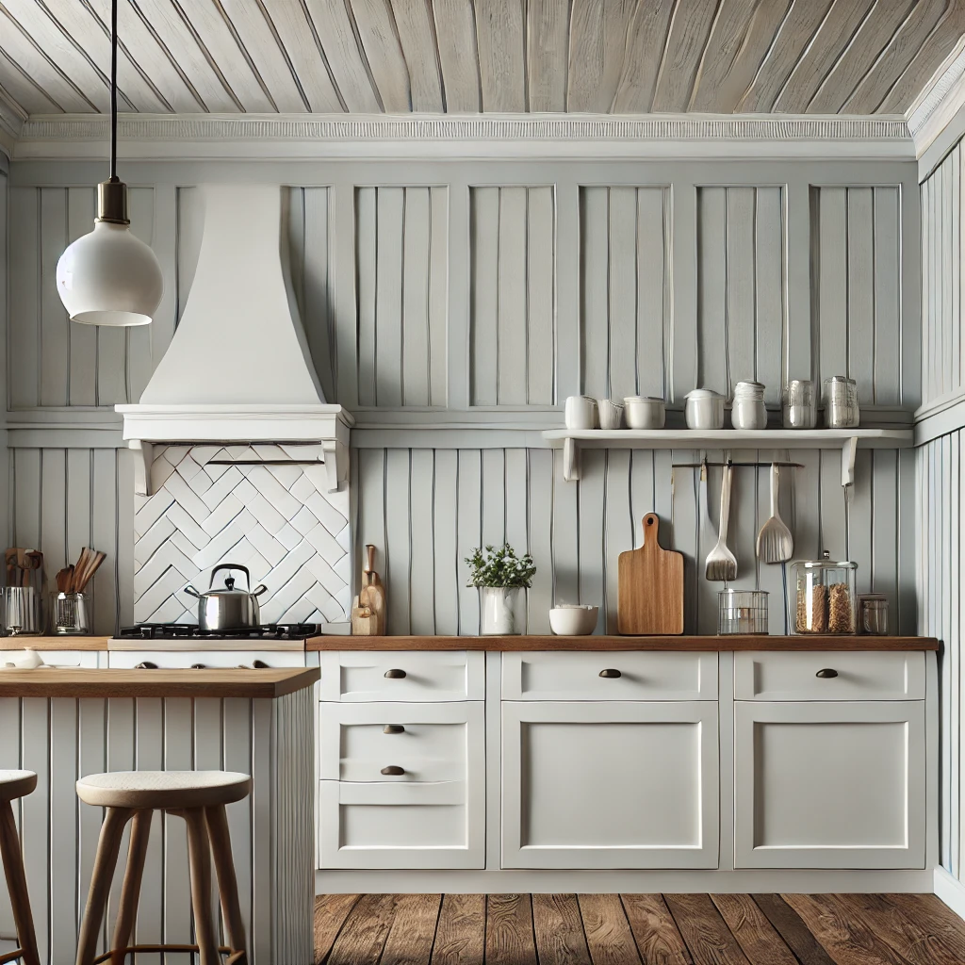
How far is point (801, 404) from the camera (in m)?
3.850
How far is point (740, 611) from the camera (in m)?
3.820
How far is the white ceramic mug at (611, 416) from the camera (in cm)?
385.5
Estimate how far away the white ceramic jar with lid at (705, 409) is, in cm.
382.4
